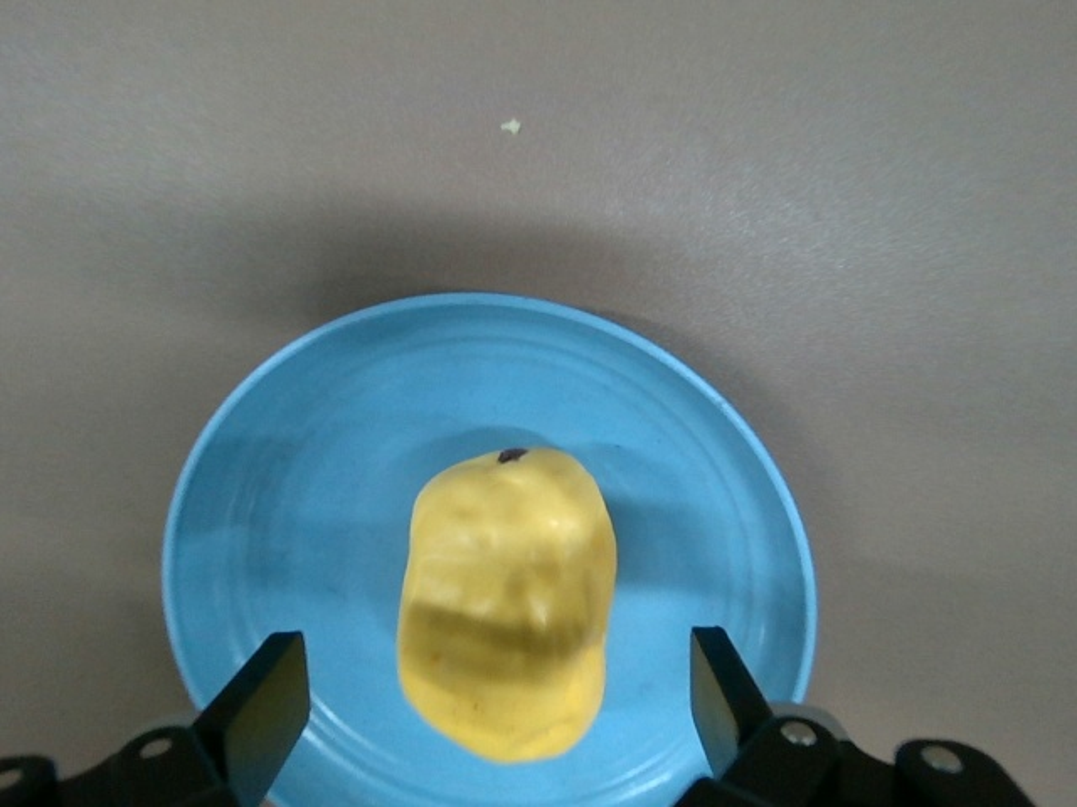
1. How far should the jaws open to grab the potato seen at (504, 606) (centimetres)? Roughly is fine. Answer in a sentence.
The potato seen at (504, 606) measures 6 centimetres across.
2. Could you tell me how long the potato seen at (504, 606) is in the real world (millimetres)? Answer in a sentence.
The estimated length of the potato seen at (504, 606) is 83 millimetres.
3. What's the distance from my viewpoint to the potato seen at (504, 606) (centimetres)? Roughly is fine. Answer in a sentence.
The potato seen at (504, 606) is at a depth of 16 centimetres.
